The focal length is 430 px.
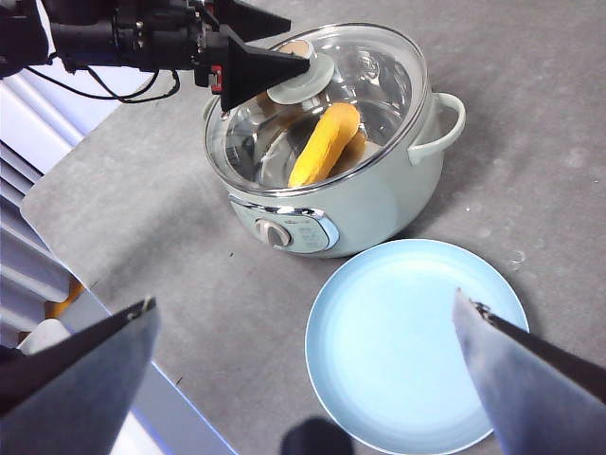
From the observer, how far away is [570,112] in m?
0.48

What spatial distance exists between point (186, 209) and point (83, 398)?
1.792 ft

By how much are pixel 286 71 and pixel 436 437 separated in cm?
33.6

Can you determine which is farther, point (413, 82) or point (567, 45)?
point (567, 45)

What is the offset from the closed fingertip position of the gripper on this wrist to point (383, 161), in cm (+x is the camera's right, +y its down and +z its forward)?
(6.3, -8.2, 23.8)

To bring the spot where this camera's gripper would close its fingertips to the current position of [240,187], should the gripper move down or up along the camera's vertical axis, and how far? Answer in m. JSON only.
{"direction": "up", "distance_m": 0.064}

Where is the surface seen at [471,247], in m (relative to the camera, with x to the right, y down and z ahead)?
(0.164, 0.022, 0.438)

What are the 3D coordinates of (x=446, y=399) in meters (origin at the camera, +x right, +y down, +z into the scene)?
(0.115, 0.147, 0.364)

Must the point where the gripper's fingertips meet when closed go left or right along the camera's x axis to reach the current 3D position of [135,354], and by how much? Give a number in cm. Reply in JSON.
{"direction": "left", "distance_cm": 4.6}

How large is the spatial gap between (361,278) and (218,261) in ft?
0.65

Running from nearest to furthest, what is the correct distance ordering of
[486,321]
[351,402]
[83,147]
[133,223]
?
[486,321] → [351,402] → [133,223] → [83,147]

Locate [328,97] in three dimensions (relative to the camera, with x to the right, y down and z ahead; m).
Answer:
(0.021, -0.156, 0.515)

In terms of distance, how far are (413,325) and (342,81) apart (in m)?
0.29

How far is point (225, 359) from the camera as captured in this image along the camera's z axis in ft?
1.53

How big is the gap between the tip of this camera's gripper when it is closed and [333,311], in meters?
0.31

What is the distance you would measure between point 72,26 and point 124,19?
0.04 m

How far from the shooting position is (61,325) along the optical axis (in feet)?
1.97

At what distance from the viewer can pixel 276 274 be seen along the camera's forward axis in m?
0.51

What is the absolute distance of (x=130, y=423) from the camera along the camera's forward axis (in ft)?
1.56

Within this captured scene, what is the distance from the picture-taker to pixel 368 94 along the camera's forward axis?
1.648 feet

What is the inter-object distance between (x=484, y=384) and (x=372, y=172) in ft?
0.90

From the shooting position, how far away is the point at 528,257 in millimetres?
413

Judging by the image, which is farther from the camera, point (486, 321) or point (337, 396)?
point (337, 396)

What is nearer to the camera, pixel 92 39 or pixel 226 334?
pixel 92 39

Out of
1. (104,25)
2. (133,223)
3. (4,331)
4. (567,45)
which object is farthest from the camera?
(4,331)

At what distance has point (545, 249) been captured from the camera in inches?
16.19

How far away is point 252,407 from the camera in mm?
427
